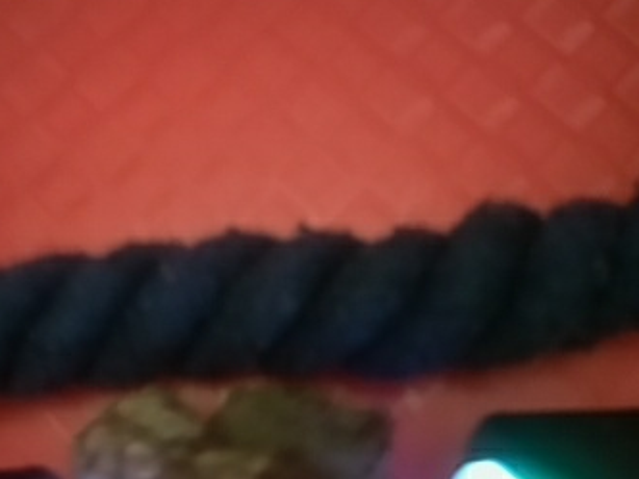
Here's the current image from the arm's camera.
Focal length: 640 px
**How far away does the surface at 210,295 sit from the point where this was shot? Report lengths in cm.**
Roughly 7.6cm

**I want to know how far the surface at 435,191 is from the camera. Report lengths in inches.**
Roughly 3.4in

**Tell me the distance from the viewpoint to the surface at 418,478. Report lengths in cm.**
Roughly 7.3cm

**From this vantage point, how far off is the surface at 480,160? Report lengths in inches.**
Roughly 3.5in

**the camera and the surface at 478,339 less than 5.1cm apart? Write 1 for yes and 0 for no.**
0

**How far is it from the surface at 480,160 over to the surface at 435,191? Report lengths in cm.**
Roughly 0.8cm

